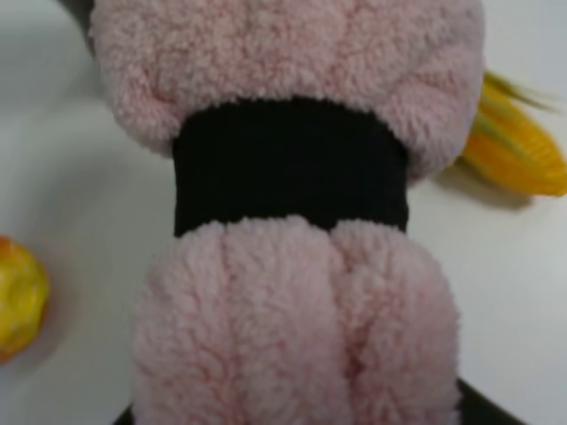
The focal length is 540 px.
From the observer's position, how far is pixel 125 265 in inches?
11.81

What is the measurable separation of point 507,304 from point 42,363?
247 millimetres

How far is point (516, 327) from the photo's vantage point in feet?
0.93

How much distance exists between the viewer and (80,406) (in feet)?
0.92

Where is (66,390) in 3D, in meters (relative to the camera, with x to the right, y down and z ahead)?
(-0.113, 0.095, 0.284)

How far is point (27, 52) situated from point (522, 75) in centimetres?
29.8

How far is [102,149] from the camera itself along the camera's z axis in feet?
1.05

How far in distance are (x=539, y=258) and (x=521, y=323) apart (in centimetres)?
3.6

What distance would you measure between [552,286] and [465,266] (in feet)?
0.15

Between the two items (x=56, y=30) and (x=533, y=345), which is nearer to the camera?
(x=533, y=345)

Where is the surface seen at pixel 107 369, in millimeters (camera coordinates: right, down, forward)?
(-92, 85, 285)

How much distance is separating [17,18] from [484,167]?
299 mm

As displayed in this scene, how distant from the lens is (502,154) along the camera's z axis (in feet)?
0.91

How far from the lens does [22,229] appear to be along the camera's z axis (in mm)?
309

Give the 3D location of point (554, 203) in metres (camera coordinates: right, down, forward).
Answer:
(0.147, -0.002, 0.295)

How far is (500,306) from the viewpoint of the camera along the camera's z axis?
11.22 inches

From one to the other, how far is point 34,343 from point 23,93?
5.91 inches

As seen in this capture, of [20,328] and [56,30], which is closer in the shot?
[20,328]

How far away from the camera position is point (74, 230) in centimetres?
30.7

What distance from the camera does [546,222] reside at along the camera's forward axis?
29.3cm
